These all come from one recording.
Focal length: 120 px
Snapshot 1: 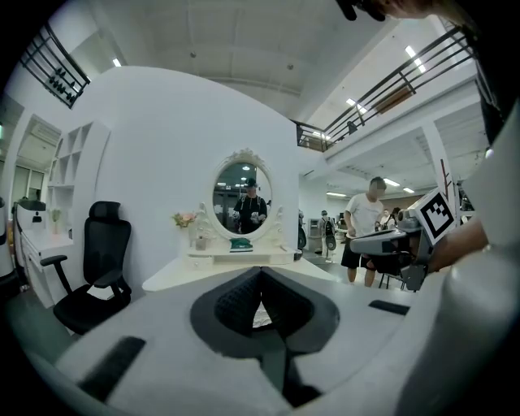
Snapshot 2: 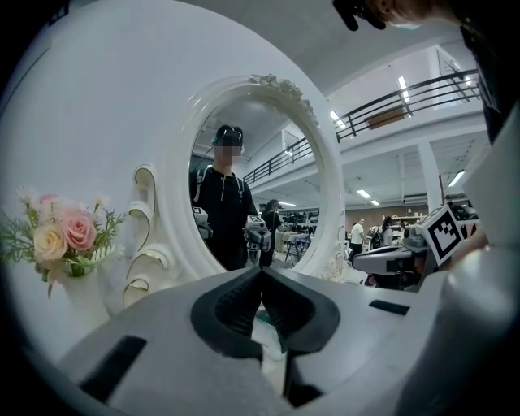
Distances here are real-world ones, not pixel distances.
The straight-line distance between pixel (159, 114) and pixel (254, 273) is 0.294 meters.
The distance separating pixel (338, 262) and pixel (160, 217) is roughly 0.569 meters.
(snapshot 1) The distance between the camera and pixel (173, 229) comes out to 0.797 meters.
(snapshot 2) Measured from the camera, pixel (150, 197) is 0.149 meters away.
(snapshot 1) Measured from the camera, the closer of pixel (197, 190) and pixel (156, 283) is pixel (156, 283).
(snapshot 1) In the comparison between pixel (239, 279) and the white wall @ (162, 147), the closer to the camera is pixel (239, 279).
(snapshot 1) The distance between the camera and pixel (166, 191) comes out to 0.791 meters.
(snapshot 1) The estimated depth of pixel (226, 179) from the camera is 0.921 meters.
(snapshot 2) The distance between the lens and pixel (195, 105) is 0.183 meters.
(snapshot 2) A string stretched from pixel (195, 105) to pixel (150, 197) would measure 0.191 meters.
